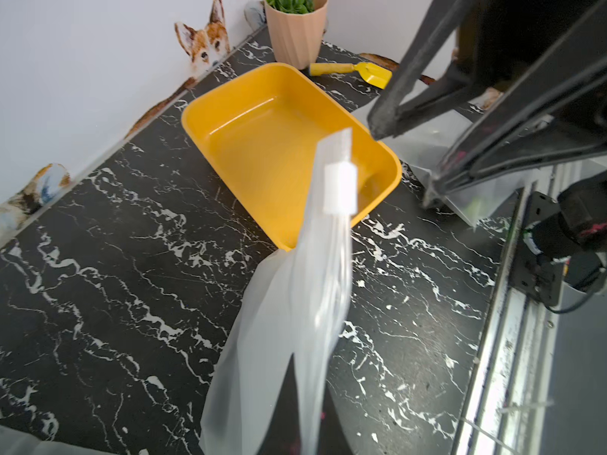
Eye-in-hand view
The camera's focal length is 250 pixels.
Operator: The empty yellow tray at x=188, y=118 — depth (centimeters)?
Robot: Its depth is about 44.3 cm.
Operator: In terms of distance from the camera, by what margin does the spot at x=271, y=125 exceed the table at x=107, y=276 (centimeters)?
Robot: by 12.7 cm
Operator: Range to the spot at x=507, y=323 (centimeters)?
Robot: It's roughly 38.7 cm from the lens.
